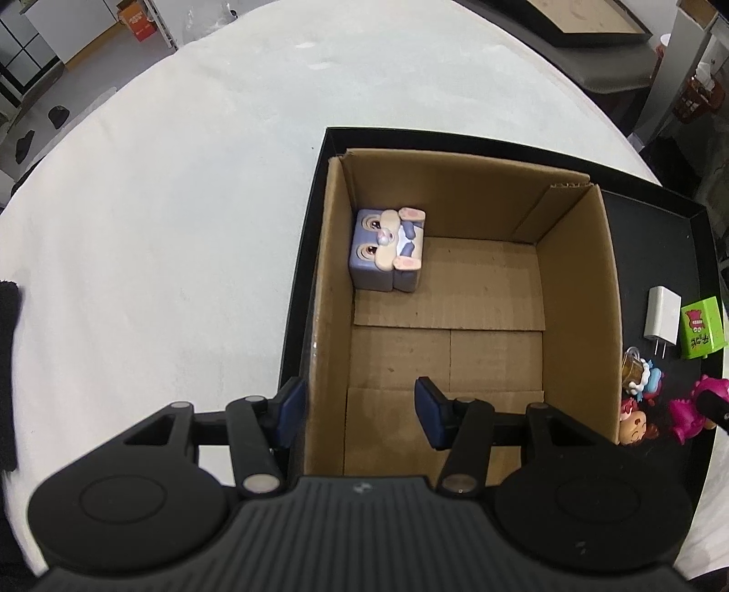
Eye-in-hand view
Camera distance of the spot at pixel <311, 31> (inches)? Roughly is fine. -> 14
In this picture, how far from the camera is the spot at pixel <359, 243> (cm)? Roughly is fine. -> 21
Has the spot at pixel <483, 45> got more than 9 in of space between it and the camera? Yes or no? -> yes
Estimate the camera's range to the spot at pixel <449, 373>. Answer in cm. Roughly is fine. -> 23
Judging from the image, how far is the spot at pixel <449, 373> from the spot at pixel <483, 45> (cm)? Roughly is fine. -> 40
